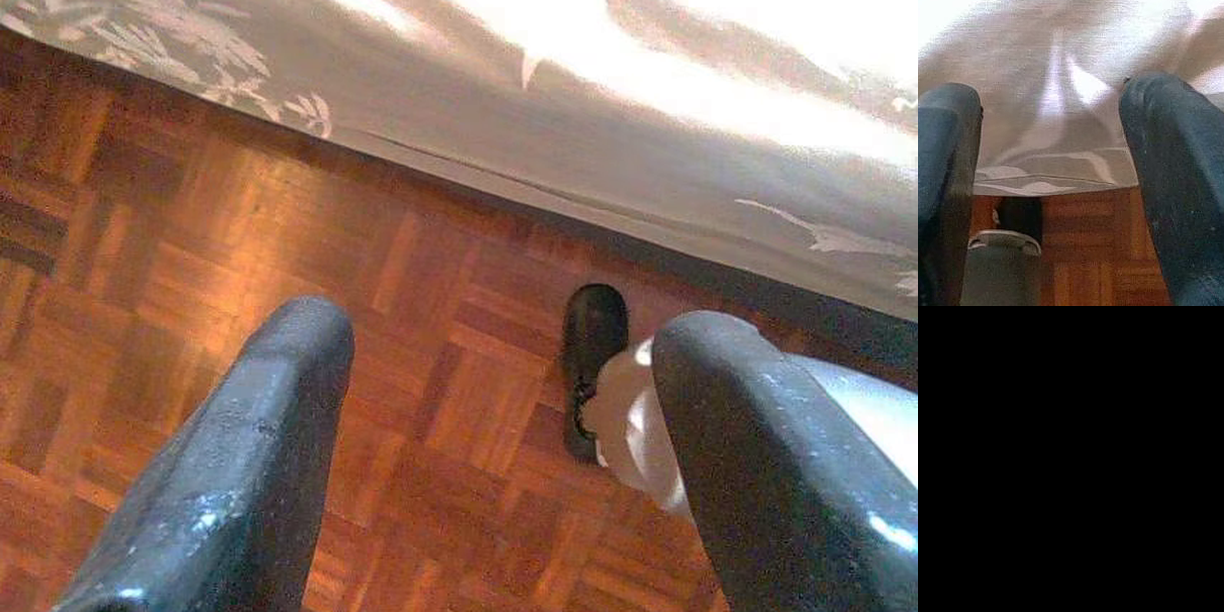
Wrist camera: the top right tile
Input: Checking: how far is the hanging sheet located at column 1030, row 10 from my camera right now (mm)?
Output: approx. 98 mm
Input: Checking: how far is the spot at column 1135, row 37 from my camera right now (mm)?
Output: approx. 103 mm
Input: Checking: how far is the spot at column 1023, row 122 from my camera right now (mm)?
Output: approx. 124 mm
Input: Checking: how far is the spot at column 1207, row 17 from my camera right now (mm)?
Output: approx. 101 mm
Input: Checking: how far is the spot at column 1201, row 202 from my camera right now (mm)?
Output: approx. 63 mm
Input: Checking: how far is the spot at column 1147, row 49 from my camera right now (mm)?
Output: approx. 105 mm
